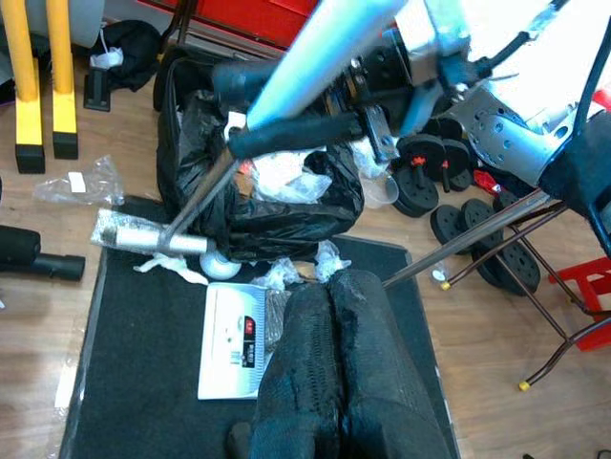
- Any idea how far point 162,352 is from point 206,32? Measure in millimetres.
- 798 millimetres.
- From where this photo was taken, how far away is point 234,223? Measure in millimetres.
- 812 millimetres.
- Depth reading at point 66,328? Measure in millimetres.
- 714 millimetres.
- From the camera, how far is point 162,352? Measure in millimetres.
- 765 millimetres.
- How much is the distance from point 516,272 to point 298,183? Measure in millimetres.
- 904 millimetres.
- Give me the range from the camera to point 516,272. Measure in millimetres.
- 1356 millimetres.
